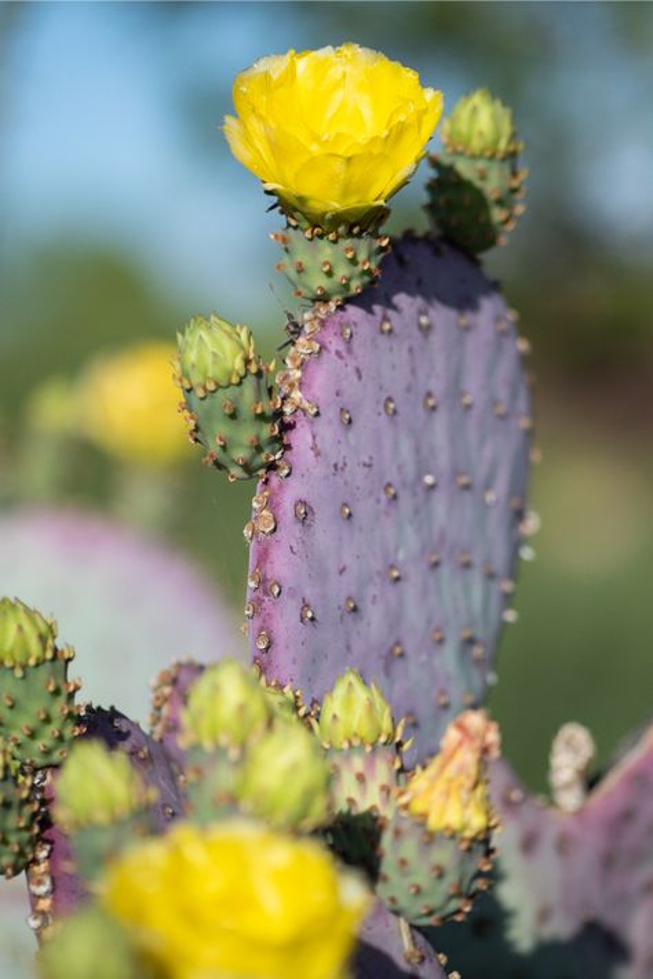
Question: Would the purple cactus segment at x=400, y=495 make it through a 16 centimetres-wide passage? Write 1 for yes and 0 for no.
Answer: 1

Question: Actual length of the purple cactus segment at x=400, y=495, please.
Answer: 18.1 centimetres

